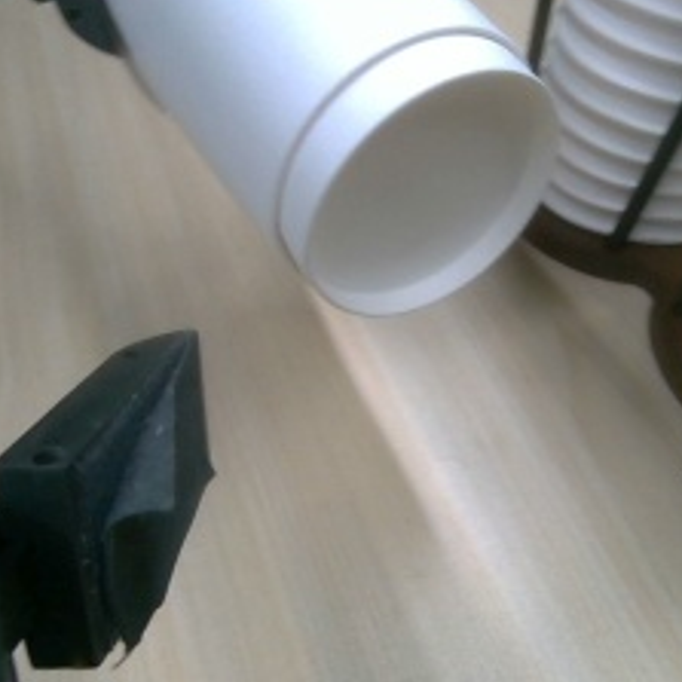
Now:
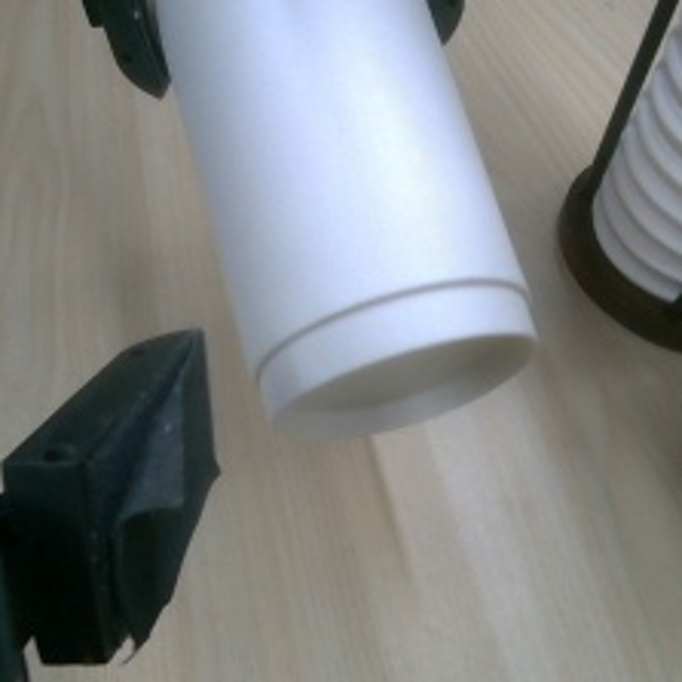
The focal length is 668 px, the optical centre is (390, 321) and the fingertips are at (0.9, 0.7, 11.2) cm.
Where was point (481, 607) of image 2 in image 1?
[466, 540]
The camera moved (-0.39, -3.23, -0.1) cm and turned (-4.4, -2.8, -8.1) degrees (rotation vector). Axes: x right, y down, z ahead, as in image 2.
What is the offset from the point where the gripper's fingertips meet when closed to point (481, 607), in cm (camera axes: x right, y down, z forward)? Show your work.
Same point in image 1: (466, 540)
Lens distortion: small
With the camera's turn undone = (466, 540) rotated by (4.4, 2.8, 8.1) degrees = (469, 496)
Parallax in y = 496 - 607 = -111 px
Pixels from centre = 496 - 321 = 175 px
Depth = (focal length * move down - pixels from centre * move ahead) / parallax = (668 * (-3.23) - 175 * (-0.1)) / (-111) = (-2157.64 - (-17.5)) / (-111) = -2140.14 / (-111) = 19.3 cm
Right of the camera = (x - centre x) * depth / focal length = (481 - 390) * 19.3 / 668 = 2.6 cm
Down from the camera = (y - centre y) * depth / focal length = (607 - 321) * 19.3 / 668 = 8.3 cm
Offset = (right, down, depth) - fingertips = (2.6, 8.3, 19.3) - (0.9, 0.7, 11.2) = (1.7, 7.6, 8.1) cm
Would the fingertips close on that exact spot? no
